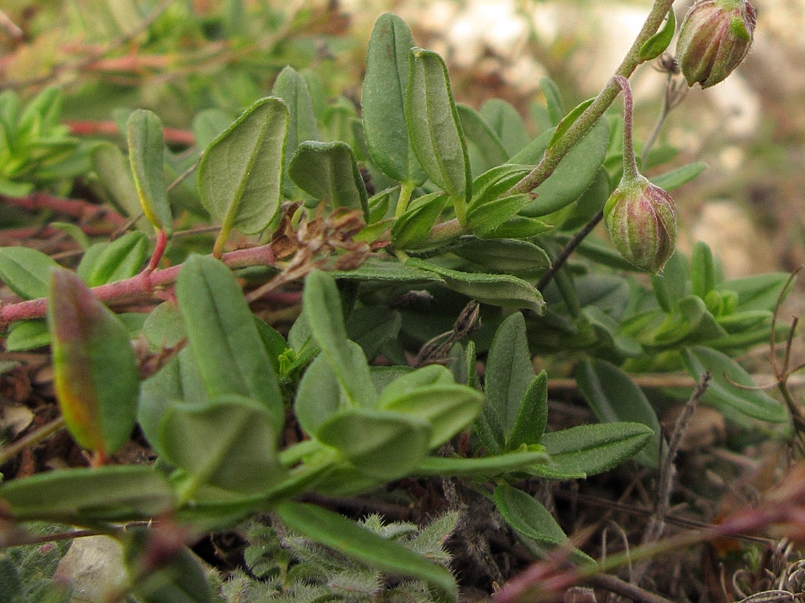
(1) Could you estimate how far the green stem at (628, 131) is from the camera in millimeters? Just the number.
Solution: 85
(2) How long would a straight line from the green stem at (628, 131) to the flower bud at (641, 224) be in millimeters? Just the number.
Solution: 8
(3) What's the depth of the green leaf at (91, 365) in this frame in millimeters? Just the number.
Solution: 70
